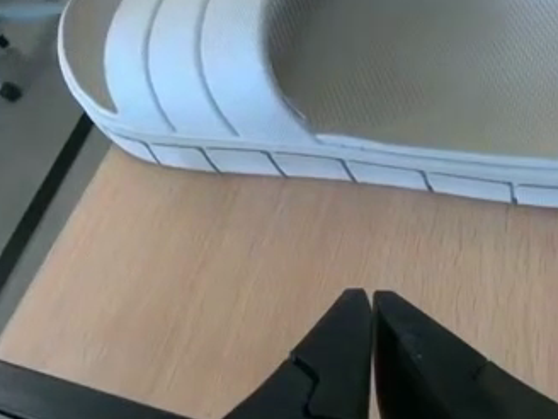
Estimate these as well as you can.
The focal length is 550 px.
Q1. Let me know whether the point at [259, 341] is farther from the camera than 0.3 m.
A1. no

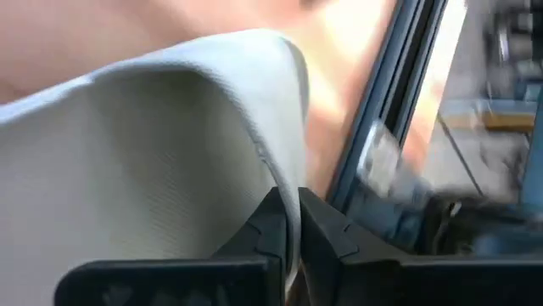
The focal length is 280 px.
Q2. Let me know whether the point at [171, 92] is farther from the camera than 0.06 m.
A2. yes

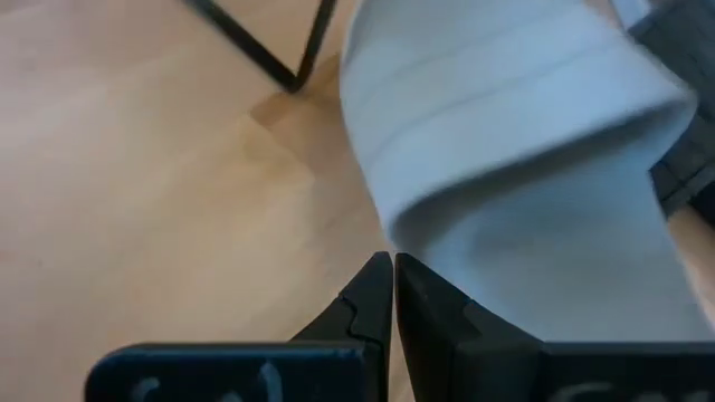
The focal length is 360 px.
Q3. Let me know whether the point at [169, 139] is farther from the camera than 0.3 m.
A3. no

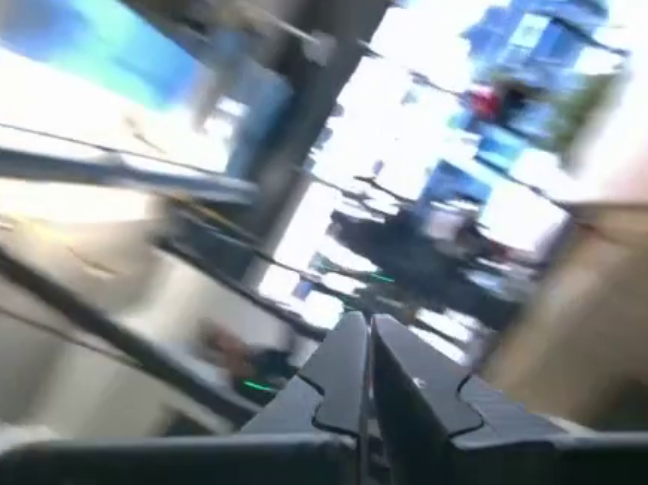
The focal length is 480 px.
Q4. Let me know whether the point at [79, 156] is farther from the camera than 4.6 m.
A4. no

